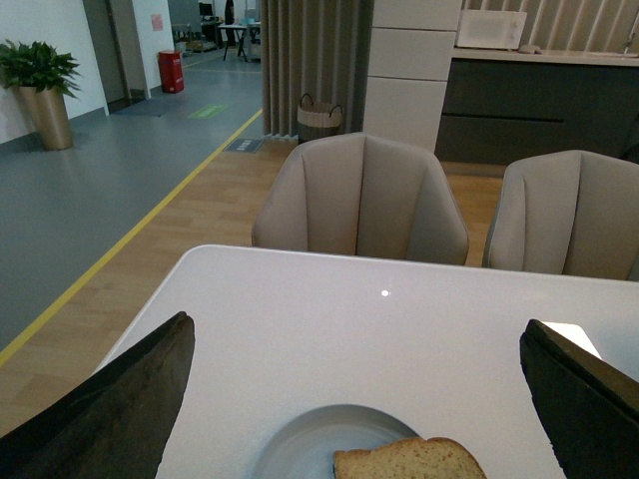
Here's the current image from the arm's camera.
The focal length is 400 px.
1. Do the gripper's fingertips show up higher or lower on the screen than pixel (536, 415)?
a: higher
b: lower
a
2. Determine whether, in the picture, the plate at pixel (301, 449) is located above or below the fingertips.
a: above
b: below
b
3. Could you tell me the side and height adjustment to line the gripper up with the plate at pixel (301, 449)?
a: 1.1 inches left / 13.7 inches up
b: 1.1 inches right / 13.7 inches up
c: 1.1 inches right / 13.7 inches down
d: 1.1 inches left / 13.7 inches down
d
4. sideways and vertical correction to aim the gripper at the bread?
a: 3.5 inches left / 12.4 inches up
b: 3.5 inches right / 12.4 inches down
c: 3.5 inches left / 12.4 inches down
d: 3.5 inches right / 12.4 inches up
b
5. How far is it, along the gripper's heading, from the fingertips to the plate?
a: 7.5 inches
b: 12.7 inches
a
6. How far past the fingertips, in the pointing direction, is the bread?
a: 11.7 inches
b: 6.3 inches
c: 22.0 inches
b
